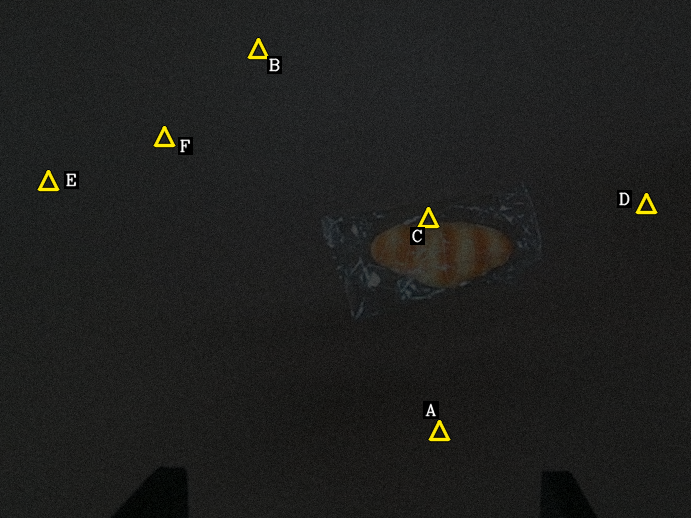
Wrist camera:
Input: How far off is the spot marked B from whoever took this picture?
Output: It's roughly 562 mm from the lens.
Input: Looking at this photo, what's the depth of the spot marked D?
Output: Depth: 555 mm.
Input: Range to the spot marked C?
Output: 566 mm from the camera.
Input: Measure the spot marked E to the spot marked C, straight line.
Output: Best guess: 363 mm.
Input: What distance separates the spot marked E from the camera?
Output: Approximately 597 mm.
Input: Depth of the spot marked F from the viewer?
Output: Somewhere near 582 mm.
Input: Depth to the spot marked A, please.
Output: That's 603 mm.
